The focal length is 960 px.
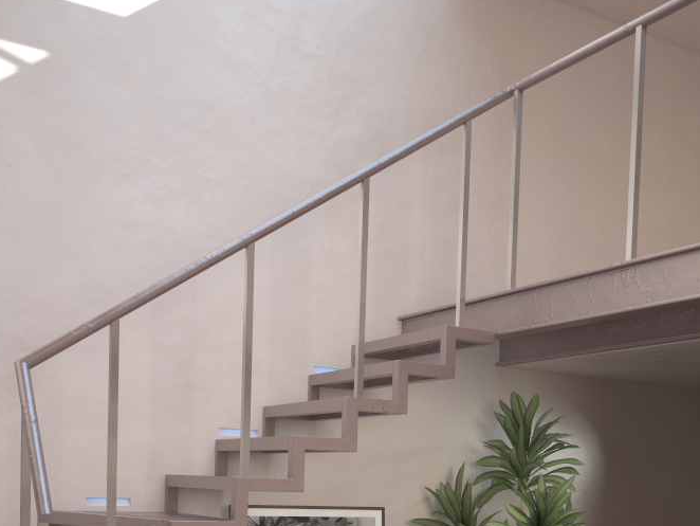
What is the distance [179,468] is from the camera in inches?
186

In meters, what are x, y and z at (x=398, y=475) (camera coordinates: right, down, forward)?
(0.26, 1.16, 5.31)

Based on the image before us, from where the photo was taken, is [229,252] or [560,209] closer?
[229,252]

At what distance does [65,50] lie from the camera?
192 inches

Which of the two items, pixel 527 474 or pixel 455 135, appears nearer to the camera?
pixel 527 474

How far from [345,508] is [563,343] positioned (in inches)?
59.1

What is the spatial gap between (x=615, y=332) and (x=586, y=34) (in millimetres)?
2309

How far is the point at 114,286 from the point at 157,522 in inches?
52.9

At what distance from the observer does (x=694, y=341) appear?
4.51 metres

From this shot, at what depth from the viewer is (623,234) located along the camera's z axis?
641 centimetres

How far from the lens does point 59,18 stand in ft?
16.0

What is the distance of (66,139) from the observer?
4.79 meters

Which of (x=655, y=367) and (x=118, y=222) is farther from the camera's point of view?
(x=655, y=367)

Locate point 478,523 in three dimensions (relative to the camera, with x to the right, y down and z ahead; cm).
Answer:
(76, 150, 551)

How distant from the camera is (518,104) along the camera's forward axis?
15.9 feet

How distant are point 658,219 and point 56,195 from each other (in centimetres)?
387

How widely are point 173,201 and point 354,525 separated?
6.09 ft

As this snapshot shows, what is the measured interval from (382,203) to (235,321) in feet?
3.65

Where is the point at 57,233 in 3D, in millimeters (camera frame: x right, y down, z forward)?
(-1332, -114, 4676)

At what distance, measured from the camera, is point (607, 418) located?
612 cm

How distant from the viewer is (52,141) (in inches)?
187

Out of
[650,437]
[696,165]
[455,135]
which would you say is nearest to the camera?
[455,135]

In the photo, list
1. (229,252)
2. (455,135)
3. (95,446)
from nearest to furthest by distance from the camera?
(229,252) → (95,446) → (455,135)
